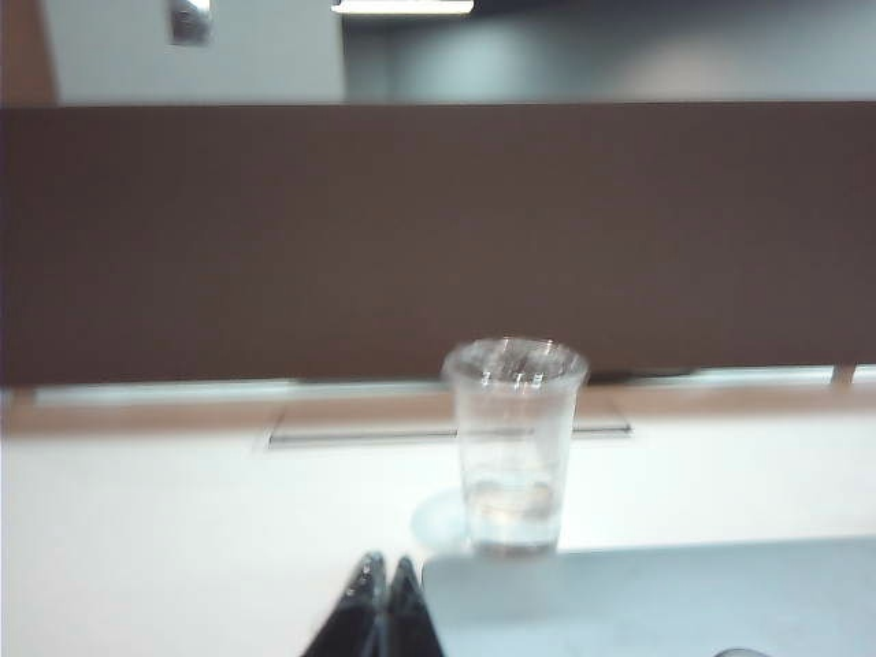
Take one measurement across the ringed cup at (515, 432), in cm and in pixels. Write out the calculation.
Real span ≈ 14.3 cm
Opposite edges: (515, 338), (515, 552)
Apparent span = 552 − 338 = 214 px
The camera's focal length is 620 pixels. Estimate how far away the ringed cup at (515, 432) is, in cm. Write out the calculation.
Distance from the camera = focal length × real span ÷ apparent span = 620 × 14.3 ÷ 214 = 41.4 cm
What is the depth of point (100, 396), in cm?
74.8
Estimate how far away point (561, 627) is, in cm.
34.8
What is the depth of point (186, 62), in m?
1.94
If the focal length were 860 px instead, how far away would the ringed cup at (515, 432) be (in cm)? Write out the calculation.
Distance from the camera = focal length × real span ÷ apparent span = 860 × 14.3 ÷ 214 = 57.5 cm
